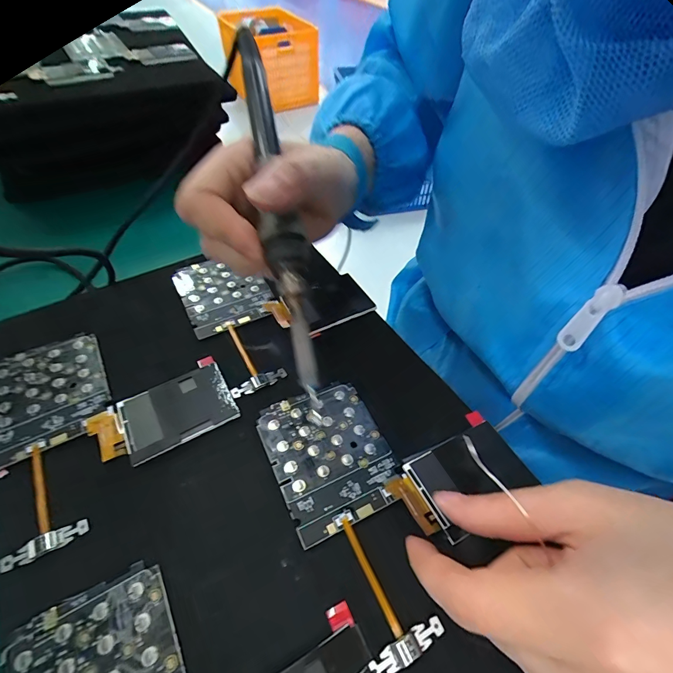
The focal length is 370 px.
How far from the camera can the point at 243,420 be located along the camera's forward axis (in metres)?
0.217

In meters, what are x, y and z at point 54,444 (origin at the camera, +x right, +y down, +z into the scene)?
(-0.156, 0.060, 0.206)

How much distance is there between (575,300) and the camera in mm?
170

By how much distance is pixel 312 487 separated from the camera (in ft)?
0.626

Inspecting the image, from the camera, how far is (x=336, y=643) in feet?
0.502

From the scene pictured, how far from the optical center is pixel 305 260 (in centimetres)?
17.4

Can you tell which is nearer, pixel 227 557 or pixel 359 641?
pixel 359 641

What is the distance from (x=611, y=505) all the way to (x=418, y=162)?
0.259 metres

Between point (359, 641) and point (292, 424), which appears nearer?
point (359, 641)

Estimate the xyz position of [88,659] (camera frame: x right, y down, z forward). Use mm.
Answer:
(-98, 128, 147)

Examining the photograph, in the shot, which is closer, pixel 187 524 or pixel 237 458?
pixel 187 524

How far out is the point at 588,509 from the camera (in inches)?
5.50

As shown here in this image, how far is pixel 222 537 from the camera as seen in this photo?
18.0cm

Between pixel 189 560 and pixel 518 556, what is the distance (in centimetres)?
14.4

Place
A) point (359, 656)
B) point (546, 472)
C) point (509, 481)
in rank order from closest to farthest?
point (359, 656) → point (509, 481) → point (546, 472)

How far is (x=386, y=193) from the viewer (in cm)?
29.7

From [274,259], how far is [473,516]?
14.2cm

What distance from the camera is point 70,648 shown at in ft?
0.489

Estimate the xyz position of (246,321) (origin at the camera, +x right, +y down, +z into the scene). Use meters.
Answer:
(-0.064, -0.011, 0.265)

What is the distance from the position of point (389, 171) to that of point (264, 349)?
6.55 inches

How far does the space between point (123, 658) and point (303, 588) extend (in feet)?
0.242

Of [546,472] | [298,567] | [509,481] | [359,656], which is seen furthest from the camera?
[546,472]

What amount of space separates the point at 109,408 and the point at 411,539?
18.1 centimetres
